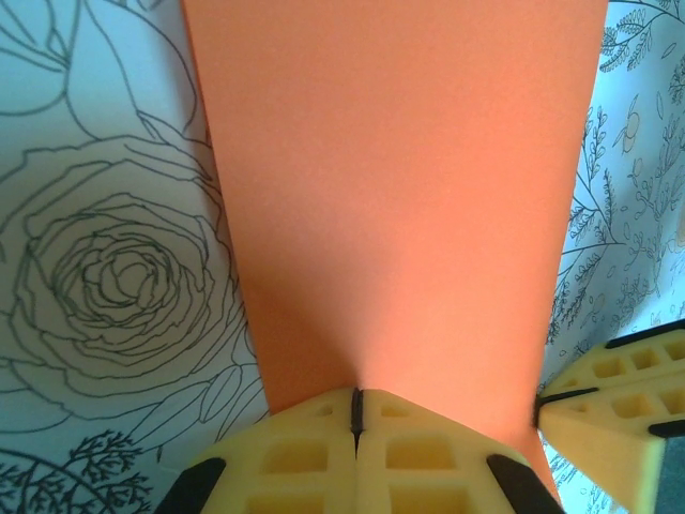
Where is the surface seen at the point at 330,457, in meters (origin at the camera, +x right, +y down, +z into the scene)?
(-0.003, 0.031, 0.065)

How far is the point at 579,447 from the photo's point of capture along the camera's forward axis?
14.1cm

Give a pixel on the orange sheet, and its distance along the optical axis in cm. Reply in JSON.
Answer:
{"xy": [397, 193], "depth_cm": 8.4}

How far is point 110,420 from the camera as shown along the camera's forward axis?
62 mm

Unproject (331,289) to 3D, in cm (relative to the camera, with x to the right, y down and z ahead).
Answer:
(-0.3, 0.6, 8.1)

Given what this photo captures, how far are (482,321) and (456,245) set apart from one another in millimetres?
28

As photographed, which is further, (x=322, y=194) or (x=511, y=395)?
(x=511, y=395)

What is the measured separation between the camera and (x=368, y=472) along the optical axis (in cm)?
6.0

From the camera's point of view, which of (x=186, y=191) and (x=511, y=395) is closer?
(x=186, y=191)

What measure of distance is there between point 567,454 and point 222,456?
13.3cm

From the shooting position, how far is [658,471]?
12.1 centimetres

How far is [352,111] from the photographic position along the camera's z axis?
0.238ft

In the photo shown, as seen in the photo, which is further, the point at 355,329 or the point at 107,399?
the point at 355,329

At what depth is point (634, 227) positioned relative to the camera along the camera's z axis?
170 mm

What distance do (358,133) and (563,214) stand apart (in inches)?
3.32

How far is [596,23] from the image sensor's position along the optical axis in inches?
4.24

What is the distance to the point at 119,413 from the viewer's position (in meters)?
0.06

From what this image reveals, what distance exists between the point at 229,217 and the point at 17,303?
29 millimetres
